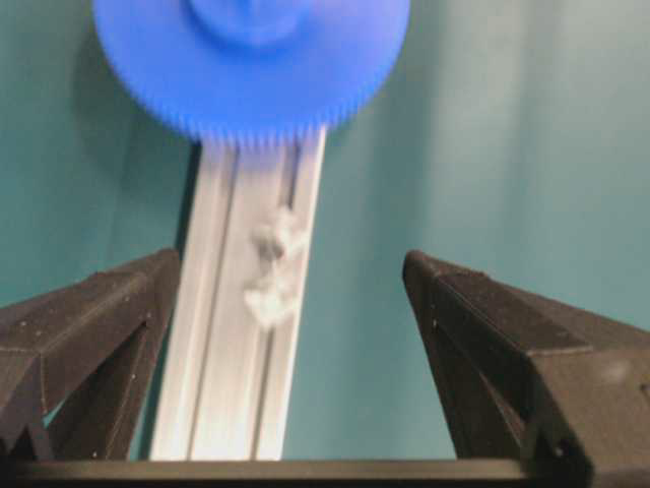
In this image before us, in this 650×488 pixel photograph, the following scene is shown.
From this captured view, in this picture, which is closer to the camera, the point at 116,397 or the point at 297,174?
the point at 116,397

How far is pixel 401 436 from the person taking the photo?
342mm

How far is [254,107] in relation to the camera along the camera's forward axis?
1.011ft

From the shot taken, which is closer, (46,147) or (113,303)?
(113,303)

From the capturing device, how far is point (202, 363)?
0.325 m

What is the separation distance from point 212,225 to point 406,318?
4.55 inches

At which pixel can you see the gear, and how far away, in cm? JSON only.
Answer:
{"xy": [249, 61], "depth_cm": 30.7}

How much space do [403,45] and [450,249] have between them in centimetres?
12.2

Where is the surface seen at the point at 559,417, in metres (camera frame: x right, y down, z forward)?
(0.034, 0.024, 0.088)

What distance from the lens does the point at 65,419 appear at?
0.130m

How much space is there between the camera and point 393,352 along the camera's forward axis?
13.69 inches

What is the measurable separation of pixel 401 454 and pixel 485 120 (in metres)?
0.191

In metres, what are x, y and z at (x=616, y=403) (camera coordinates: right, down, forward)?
(0.042, 0.022, 0.088)

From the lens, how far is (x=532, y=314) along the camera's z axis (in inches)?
4.35

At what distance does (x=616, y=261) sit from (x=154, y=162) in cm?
26.2

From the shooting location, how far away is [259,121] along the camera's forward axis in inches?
12.14

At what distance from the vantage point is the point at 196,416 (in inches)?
12.62
